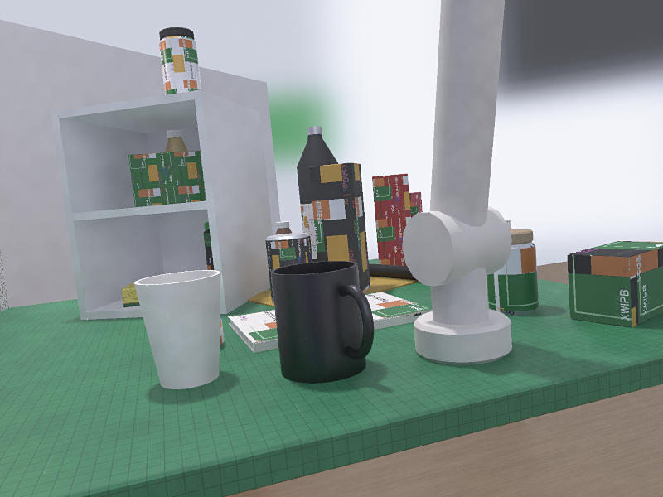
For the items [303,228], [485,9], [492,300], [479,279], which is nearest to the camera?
[485,9]

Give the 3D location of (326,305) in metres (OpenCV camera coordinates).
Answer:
(-0.004, 0.052, 0.482)

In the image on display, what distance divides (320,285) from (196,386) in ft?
0.52

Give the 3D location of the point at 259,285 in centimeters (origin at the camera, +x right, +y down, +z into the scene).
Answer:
(-13.4, 6.9, 98.4)

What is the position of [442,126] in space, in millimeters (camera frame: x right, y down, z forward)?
(104, -114, 489)

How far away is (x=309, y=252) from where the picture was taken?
85.7 centimetres

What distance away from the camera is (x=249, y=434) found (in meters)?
0.40

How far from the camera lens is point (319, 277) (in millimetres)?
479

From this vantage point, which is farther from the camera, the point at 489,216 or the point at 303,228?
the point at 303,228

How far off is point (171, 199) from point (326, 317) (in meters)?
0.57

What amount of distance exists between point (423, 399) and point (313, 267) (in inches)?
7.55

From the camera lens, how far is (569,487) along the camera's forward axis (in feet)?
6.14

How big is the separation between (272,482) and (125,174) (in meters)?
0.81

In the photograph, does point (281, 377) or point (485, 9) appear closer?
point (485, 9)

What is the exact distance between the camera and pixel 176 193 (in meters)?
0.95

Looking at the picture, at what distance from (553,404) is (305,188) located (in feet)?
2.36

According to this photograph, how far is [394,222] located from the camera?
1125 mm

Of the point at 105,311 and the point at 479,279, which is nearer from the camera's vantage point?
the point at 479,279

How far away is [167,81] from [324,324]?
68.2 cm

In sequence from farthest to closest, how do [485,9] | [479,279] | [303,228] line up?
[303,228] > [479,279] > [485,9]

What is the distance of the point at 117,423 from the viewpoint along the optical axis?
43.7 centimetres

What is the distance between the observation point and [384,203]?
1.12 metres

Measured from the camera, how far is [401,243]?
1.13 metres
